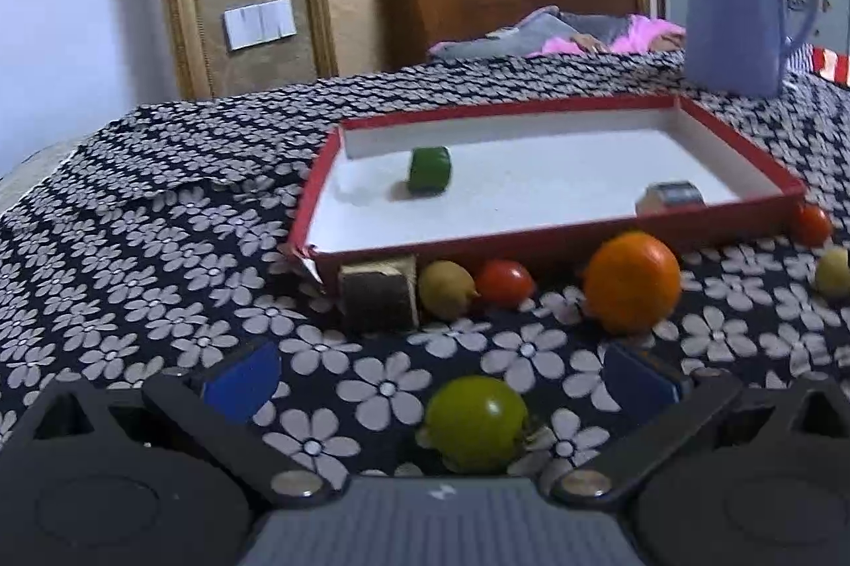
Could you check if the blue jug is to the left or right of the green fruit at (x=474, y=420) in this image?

Right

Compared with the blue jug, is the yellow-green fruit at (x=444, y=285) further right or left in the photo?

Left

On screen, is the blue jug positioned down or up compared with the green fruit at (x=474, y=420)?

Up

